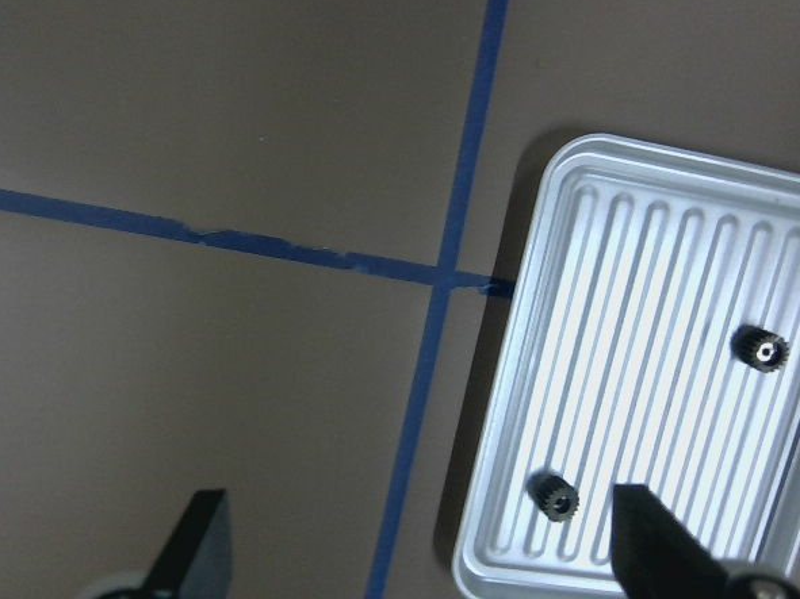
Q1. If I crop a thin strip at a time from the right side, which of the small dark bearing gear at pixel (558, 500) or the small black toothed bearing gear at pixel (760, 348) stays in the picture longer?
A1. The small dark bearing gear

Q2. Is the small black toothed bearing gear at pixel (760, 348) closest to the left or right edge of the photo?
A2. Right

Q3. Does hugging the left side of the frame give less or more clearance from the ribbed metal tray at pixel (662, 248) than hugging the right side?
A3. More

